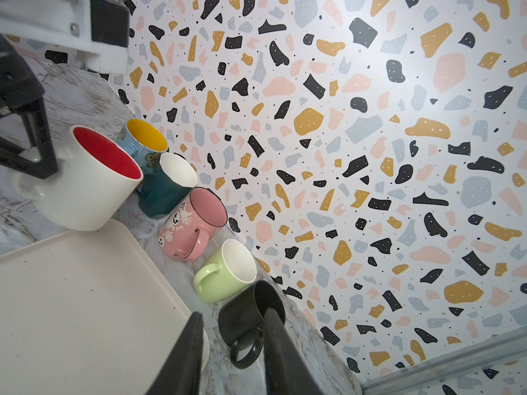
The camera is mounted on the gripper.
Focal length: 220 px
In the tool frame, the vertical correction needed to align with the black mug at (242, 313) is 9.8 inches down.
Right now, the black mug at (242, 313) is 12.3 inches from the gripper tips.
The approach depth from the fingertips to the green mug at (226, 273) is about 8.2 inches.
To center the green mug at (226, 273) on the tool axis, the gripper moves 0.3 inches to the left and 7.1 inches down.
